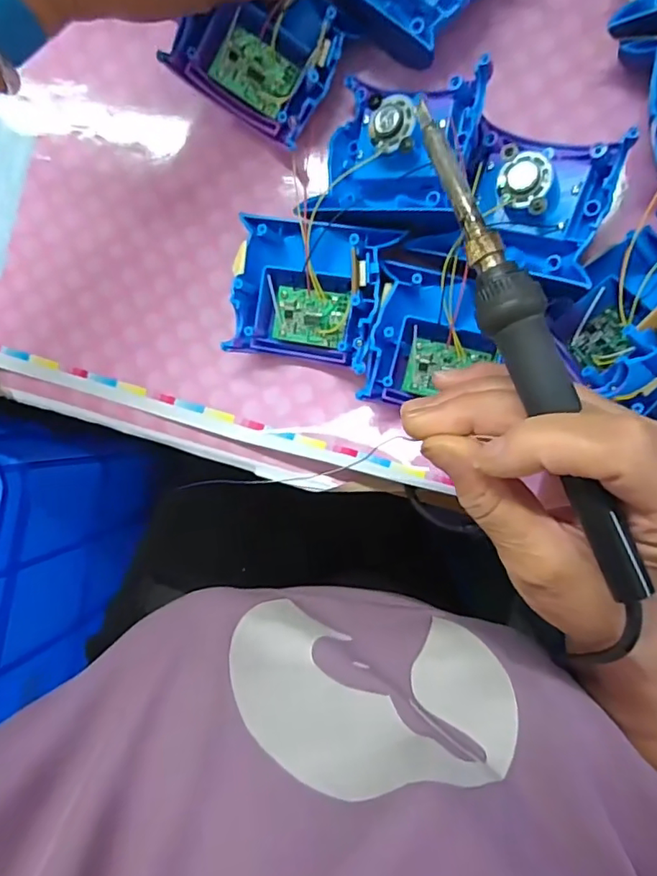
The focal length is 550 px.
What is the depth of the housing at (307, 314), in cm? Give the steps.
Edges: (232, 280), (378, 299)
Physical size ≈ 8.3 cm
Size in the image = √((378 - 232)² + (299 - 280)²) = 147 px
Depth = focal length · physical size / size in the image = 550 · 8.3 / 147 = 31.1 cm
